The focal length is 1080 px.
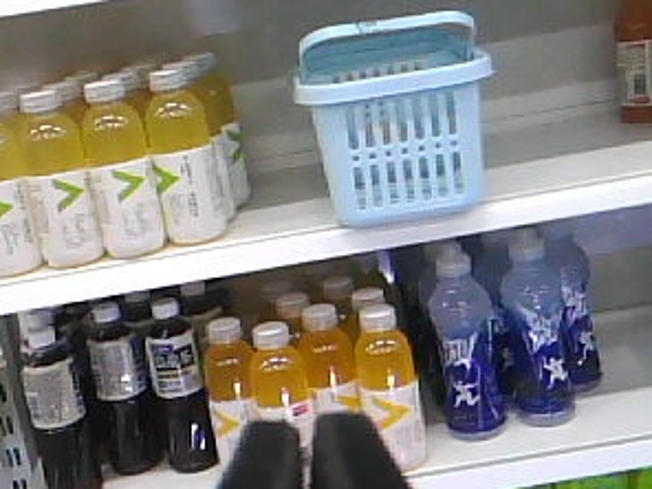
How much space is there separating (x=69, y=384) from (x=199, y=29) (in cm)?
48.9

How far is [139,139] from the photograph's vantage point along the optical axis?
1.112 metres

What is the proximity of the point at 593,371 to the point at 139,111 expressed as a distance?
0.636 meters

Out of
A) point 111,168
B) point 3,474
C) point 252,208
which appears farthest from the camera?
point 3,474

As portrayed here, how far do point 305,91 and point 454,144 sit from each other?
157 mm

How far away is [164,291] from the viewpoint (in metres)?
1.330

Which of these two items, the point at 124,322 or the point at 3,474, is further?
the point at 3,474

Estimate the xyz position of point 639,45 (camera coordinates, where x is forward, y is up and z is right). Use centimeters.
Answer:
(133.4, 24.4, 38.3)

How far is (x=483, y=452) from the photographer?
1.240 meters

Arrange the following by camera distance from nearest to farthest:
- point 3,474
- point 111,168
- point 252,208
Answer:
point 111,168 → point 252,208 → point 3,474

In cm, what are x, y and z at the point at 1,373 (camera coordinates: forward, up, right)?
(148.5, -17.7, -44.4)

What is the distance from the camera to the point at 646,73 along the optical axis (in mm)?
1340

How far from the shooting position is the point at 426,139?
1070 millimetres

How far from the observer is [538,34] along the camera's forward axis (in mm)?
1439

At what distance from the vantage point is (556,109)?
4.805 ft

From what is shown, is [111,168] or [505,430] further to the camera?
[505,430]

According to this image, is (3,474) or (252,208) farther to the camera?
(3,474)

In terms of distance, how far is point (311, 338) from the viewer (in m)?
1.217

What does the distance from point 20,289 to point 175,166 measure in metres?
0.203

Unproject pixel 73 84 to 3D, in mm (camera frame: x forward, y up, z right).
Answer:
(1161, 172, -272)

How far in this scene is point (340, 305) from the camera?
1313 mm

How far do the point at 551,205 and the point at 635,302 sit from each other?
1.606ft

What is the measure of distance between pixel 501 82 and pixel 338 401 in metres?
0.507
